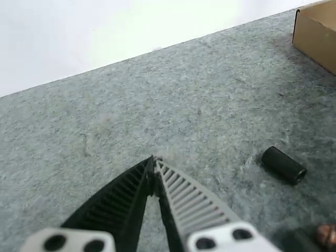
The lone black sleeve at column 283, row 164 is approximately 0.8 inches in width.
